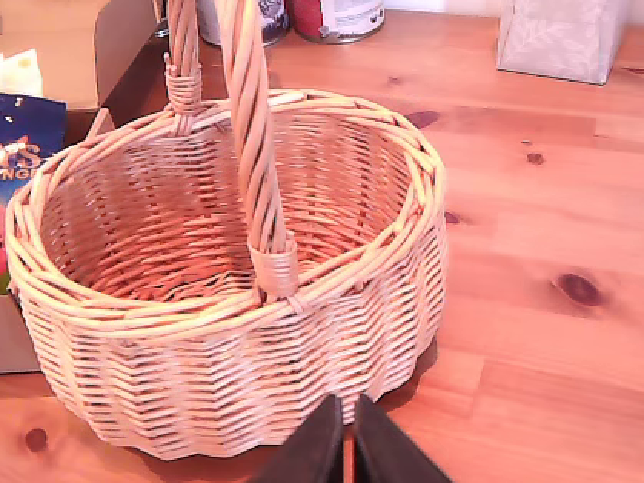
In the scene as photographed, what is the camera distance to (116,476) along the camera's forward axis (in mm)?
362

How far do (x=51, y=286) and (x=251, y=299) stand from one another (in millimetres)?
86

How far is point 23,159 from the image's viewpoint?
1.550 feet

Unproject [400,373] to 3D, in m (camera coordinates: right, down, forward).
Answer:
(0.040, 0.067, 0.352)

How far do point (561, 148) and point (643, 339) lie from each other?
203 mm

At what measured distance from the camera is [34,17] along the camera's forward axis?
2.336 ft

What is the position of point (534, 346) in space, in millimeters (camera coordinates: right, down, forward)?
(123, 61, 400)

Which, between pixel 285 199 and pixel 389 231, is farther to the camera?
pixel 285 199

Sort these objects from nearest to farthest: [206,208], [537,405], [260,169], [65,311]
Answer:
[260,169]
[65,311]
[537,405]
[206,208]

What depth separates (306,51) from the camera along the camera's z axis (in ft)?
2.392

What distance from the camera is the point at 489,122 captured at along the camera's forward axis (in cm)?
59.4

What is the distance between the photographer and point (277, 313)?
0.278 meters

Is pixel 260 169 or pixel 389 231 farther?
pixel 389 231

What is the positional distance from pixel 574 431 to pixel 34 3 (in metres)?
0.657

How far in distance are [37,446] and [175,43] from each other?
0.230 meters

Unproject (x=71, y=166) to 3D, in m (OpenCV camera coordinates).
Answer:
(-0.131, -0.039, 0.370)

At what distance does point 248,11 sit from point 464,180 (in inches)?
13.19

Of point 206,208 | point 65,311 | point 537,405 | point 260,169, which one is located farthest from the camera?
point 206,208

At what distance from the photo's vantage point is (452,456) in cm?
35.1

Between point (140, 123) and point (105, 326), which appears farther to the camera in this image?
point (140, 123)

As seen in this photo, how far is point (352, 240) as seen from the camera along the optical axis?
0.449 m

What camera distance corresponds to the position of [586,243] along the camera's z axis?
465mm

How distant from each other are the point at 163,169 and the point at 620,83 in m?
0.426
